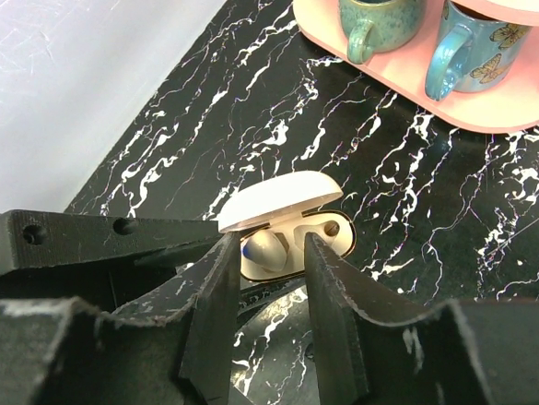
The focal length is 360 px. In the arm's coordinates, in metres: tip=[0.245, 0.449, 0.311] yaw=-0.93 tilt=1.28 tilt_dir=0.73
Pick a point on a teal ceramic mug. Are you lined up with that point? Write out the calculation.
Teal ceramic mug: at (381, 5)
Where the gripper would land if it went straight down: (272, 243)
Offset right in the picture ≈ 0.076 m
Offset up in the picture ≈ 0.300 m
Picture right, in the arm's axes = (cos(yaw), sin(yaw)) = (cos(-0.93), sin(-0.93)) = (0.598, -0.802)
Picture up, in the arm's axes = (-sin(yaw), cos(yaw)) = (0.802, 0.598)
Move = offset right × picture right + offset up × picture up = 0.076 × (0.598, -0.802) + 0.300 × (0.802, 0.598) = (0.286, 0.118) m
Goal = tip + move = (0.245, 0.449) + (0.286, 0.118) = (0.531, 0.567) m
Length of the move = √(0.286² + 0.118²) = 0.309 m
Lined up (within 0.02 m)? 0.309 ≥ 0.02, so no
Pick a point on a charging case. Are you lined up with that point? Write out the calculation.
Charging case: at (275, 206)
Where the gripper would land if it went straight down: (272, 243)
Offset right in the picture ≈ 0.006 m
Offset up in the picture ≈ 0.011 m
Picture right, in the arm's axes = (cos(yaw), sin(yaw)) = (cos(-0.93), sin(-0.93)) = (0.598, -0.802)
Picture up, in the arm's axes = (-sin(yaw), cos(yaw)) = (0.802, 0.598)
Move = offset right × picture right + offset up × picture up = 0.006 × (0.598, -0.802) + 0.011 × (0.802, 0.598) = (0.012, 0.002) m
Goal = tip + move = (0.245, 0.449) + (0.012, 0.002) = (0.257, 0.451) m
Length of the move = √(0.012² + 0.002²) = 0.012 m
Lined up (within 0.02 m)? 0.012 < 0.02, so yes
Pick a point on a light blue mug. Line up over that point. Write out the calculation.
Light blue mug: at (475, 53)
Where the gripper would land if it went straight down: (272, 243)
Offset right in the picture ≈ 0.156 m
Offset up in the picture ≈ 0.223 m
Picture right, in the arm's axes = (cos(yaw), sin(yaw)) = (cos(-0.93), sin(-0.93)) = (0.598, -0.802)
Picture up, in the arm's axes = (-sin(yaw), cos(yaw)) = (0.802, 0.598)
Move = offset right × picture right + offset up × picture up = 0.156 × (0.598, -0.802) + 0.223 × (0.802, 0.598) = (0.272, 0.008) m
Goal = tip + move = (0.245, 0.449) + (0.272, 0.008) = (0.517, 0.457) m
Length of the move = √(0.272² + 0.008²) = 0.272 m
Lined up before moving (within 0.02 m)? 0.272 ≥ 0.02, so no
